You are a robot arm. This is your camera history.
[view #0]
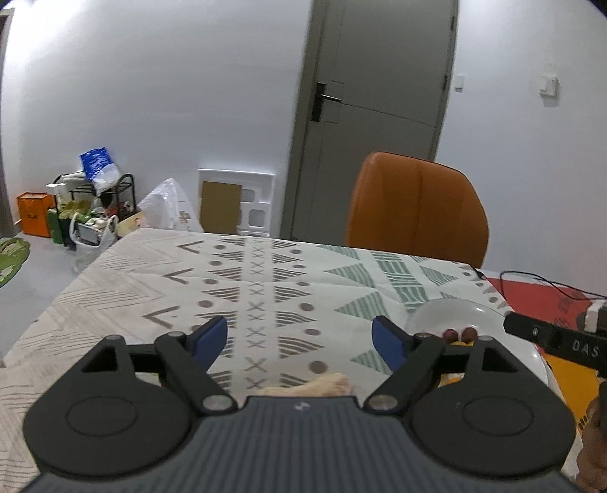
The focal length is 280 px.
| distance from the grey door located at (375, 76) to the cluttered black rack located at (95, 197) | 6.2 feet |
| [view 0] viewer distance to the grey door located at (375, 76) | 4.4 feet |
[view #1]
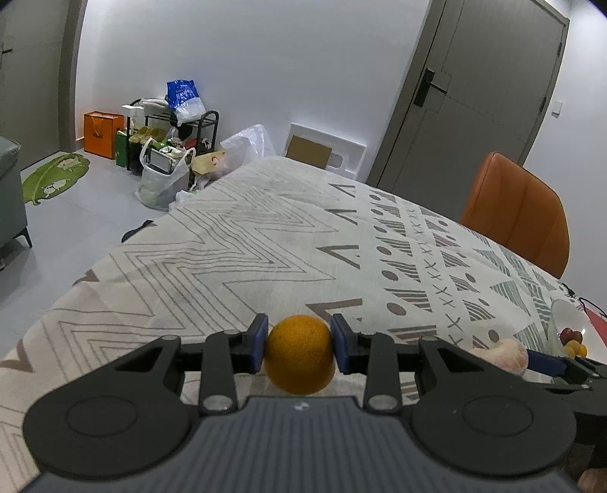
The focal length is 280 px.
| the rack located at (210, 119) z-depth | 5.3 feet |
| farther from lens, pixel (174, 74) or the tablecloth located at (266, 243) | pixel (174, 74) |
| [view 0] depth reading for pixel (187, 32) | 3.8 feet |
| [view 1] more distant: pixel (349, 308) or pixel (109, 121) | pixel (109, 121) |
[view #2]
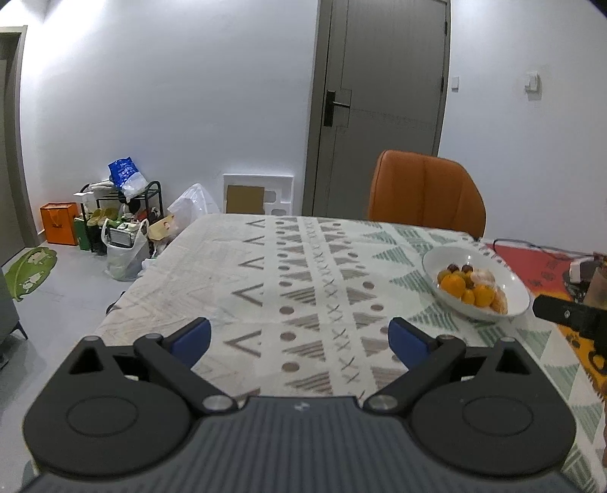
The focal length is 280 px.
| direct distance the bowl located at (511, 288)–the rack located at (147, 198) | 6.2 feet |
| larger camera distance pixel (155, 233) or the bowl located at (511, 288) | pixel (155, 233) |
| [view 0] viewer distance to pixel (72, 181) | 4.4 feet |
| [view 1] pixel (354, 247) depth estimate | 1.0 feet |
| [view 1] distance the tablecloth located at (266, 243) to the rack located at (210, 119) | 5.5 feet |
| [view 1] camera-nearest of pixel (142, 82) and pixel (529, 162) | pixel (529, 162) |
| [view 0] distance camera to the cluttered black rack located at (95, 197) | 4.8 feet |
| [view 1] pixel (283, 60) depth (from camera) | 4.4 feet |
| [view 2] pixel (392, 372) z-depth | 0.9 feet |
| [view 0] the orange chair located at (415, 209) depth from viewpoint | 2.5 feet |
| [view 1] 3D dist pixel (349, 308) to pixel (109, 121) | 7.5 feet |
